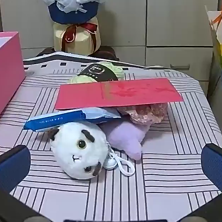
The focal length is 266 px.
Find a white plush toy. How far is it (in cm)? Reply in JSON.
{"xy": [79, 150], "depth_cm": 30.3}
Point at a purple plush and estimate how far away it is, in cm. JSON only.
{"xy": [127, 138], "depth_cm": 36.6}
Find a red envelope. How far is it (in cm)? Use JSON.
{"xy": [118, 94], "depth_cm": 38.7}
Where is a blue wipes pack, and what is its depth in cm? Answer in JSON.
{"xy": [65, 118], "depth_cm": 33.2}
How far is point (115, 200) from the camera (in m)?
0.301
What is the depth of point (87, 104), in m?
0.359
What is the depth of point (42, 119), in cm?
35.9
